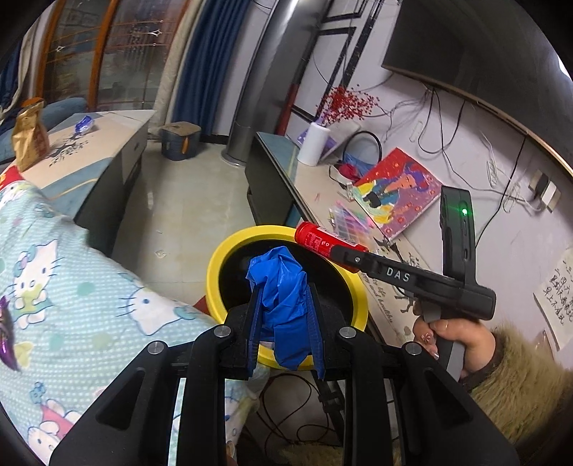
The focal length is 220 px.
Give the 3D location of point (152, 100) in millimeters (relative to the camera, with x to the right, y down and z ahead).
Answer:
(-1299, -1323, 1561)

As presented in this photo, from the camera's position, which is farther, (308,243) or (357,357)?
(308,243)

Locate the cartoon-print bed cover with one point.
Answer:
(72, 287)

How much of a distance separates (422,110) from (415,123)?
0.221 feet

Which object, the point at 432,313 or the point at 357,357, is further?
the point at 432,313

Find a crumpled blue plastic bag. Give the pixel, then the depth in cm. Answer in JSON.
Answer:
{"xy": [283, 290], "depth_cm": 11.7}

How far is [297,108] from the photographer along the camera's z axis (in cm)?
157.9

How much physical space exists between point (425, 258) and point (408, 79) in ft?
2.537

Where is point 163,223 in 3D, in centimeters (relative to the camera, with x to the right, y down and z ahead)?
(-62.7, -6.3, 101.6)

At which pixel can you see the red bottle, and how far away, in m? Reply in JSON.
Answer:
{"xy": [322, 242], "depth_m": 0.257}

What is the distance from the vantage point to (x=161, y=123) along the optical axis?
1494 mm

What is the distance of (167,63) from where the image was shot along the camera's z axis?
1161mm

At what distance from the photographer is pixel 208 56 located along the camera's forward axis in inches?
48.87

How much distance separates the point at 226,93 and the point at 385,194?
5.524ft

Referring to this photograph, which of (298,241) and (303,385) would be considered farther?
(303,385)

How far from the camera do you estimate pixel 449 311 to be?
0.513 feet

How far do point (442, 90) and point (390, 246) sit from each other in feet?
2.172

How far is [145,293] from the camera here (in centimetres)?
19.3

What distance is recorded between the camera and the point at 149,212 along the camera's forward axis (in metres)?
1.029

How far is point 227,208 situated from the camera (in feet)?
4.168

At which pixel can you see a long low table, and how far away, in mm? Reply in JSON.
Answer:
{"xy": [319, 190], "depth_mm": 819}
